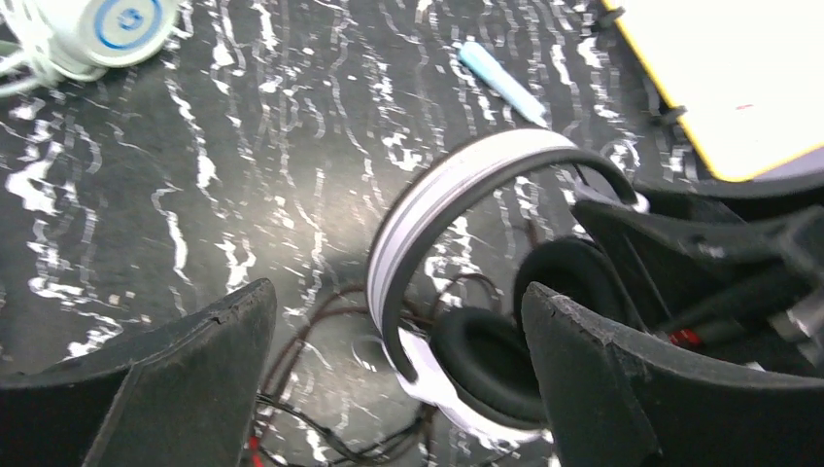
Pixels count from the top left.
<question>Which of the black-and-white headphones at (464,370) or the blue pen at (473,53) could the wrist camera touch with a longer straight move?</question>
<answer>The blue pen.</answer>
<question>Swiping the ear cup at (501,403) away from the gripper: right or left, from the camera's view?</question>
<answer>Right.</answer>
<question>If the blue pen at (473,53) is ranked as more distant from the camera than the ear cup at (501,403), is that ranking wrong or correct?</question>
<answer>Correct.</answer>
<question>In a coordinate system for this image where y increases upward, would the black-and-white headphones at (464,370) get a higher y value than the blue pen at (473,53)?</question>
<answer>No.</answer>
